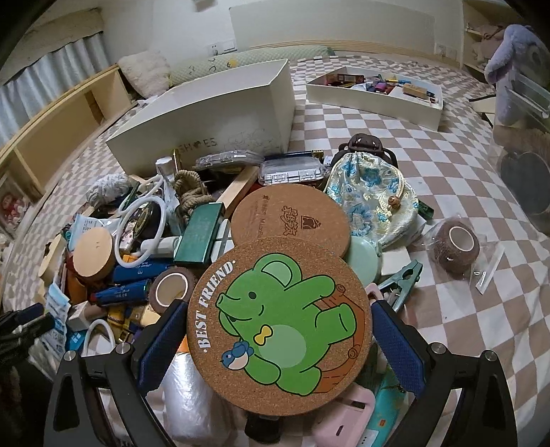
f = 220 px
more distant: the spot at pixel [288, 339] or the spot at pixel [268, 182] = The spot at pixel [268, 182].
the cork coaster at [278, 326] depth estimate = 9.7 cm.
